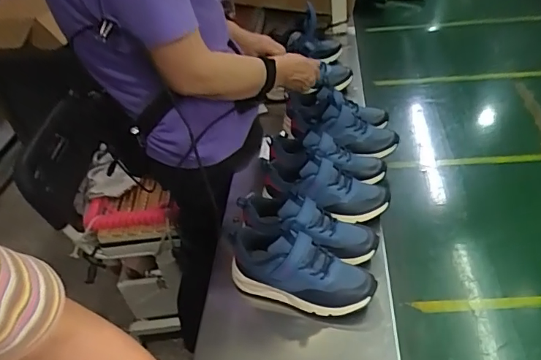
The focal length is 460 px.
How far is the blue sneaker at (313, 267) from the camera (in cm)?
63.2
